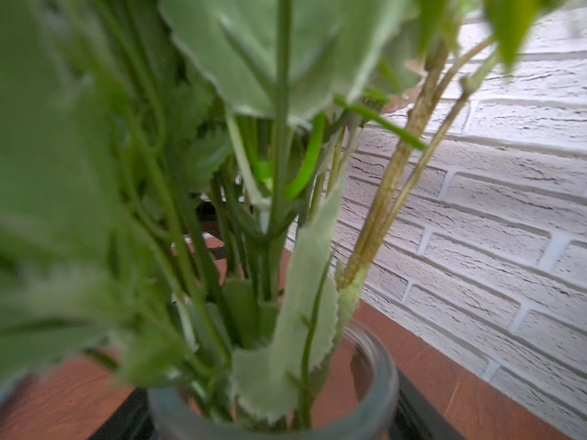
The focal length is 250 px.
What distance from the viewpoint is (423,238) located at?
1.424 feet

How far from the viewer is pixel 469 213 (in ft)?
1.27

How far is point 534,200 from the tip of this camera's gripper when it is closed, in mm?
405

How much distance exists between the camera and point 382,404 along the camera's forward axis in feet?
0.22

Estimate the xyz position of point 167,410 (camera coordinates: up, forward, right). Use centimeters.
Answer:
(-4.3, 5.9, -3.1)

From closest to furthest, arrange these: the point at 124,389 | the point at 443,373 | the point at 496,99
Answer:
1. the point at 124,389
2. the point at 496,99
3. the point at 443,373

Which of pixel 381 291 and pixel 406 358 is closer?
pixel 406 358

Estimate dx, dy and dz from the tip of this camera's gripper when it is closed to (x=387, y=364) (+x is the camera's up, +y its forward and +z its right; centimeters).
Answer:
(0.6, -1.4, 3.8)

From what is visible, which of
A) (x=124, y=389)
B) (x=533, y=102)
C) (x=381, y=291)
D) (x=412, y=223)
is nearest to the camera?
(x=124, y=389)

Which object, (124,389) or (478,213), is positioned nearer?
(124,389)

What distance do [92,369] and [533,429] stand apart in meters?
0.53

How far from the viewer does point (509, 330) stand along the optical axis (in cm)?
37.7

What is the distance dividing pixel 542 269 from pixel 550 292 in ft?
0.09

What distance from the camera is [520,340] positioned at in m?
0.37

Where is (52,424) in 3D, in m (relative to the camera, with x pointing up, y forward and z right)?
(-0.183, 0.219, -0.230)

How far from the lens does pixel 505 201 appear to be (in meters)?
0.36

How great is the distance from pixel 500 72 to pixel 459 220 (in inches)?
7.39

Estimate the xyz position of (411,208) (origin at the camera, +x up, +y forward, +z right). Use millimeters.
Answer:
(18, 439, 198)

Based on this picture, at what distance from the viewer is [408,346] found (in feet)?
1.34

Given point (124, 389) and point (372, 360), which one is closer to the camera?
point (372, 360)

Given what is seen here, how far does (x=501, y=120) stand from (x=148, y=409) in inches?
17.84

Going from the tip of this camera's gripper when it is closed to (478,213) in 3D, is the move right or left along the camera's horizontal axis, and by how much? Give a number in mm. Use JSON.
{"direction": "right", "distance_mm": 274}

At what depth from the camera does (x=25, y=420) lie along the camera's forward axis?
0.711 feet

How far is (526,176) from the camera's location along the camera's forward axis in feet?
1.12

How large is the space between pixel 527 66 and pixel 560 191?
14.7 centimetres

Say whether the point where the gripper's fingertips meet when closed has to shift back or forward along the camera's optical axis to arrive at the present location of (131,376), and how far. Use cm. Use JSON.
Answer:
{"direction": "back", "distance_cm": 4.5}

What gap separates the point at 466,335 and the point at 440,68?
0.46 metres
